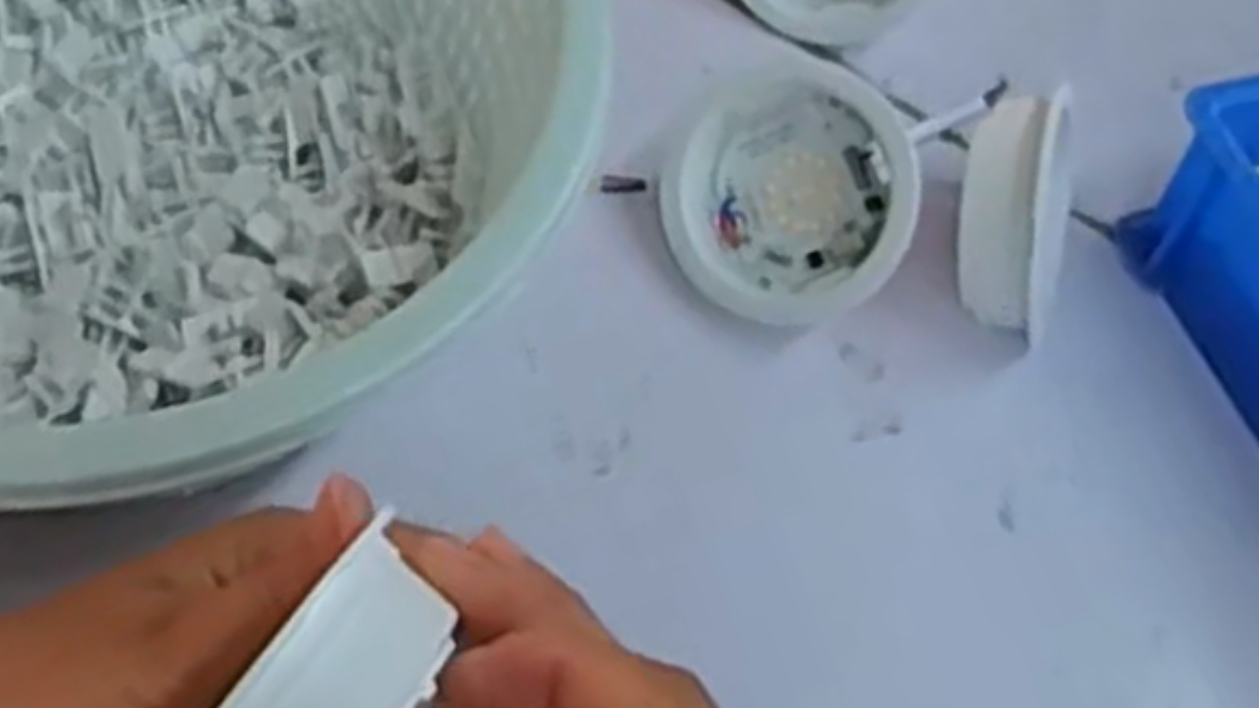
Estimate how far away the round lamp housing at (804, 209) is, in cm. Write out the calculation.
Edges: (794, 56), (794, 329)
Physical span ≈ 7.7 cm
Span in the image = 329 - 56 = 273 px
Focal length ≈ 1550 px
Distance from the camera = focal length × physical span / span in the image = 1550 × 7.7 / 273 = 43.7 cm
